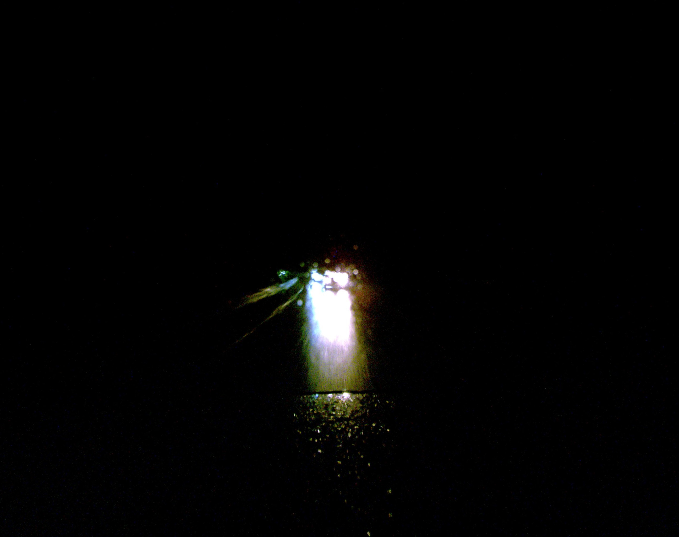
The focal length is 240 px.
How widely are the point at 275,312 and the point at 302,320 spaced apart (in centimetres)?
188

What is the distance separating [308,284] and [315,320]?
19240 millimetres

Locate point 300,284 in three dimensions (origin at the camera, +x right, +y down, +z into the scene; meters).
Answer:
(-4.39, 1.42, 25.86)

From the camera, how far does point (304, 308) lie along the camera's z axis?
33.7 feet

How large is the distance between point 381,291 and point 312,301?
571cm

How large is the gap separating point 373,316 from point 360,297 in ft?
16.0

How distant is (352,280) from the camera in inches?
1168

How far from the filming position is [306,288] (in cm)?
2056

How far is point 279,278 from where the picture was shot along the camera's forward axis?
26839 millimetres

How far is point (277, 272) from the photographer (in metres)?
27.3

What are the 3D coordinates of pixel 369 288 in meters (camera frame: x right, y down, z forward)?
(2.20, 1.34, 18.14)

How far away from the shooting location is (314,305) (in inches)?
432

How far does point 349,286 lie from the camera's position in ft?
68.5

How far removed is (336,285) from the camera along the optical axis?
1906 centimetres

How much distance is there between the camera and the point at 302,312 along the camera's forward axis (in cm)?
926

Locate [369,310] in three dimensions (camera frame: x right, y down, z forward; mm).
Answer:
(1123, 1542, 9434)
